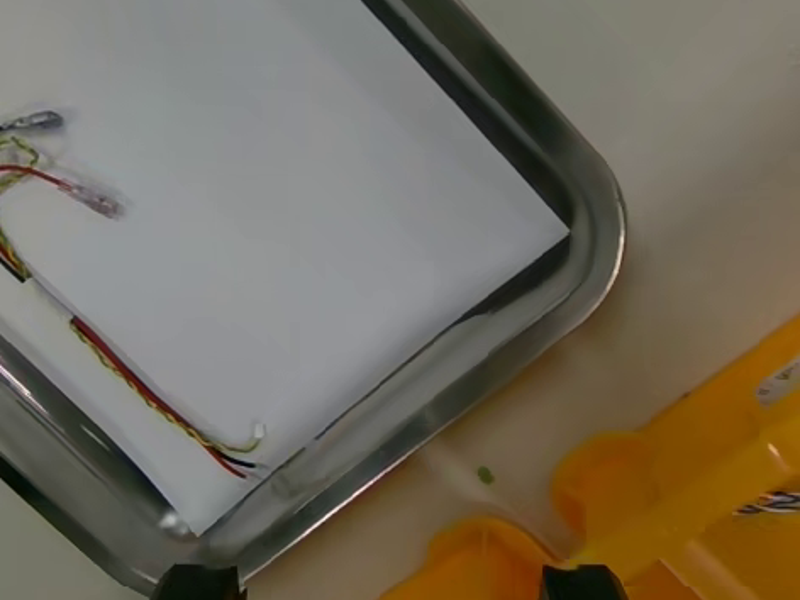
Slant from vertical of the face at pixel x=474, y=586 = 17 degrees
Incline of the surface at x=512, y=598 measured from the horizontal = 70 degrees
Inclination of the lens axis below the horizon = 68 degrees
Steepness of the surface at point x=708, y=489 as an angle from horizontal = 1 degree
